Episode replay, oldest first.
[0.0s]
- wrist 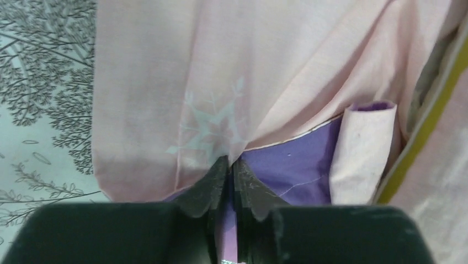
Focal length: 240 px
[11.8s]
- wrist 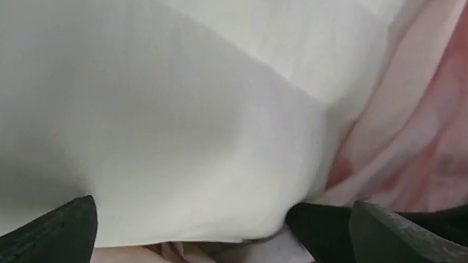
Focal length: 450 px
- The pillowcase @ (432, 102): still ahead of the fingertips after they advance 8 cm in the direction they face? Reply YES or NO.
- YES
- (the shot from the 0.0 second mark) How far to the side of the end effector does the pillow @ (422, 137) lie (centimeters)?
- 12.2 cm to the right
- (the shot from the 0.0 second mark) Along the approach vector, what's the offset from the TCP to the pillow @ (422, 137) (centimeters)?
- about 1.4 cm
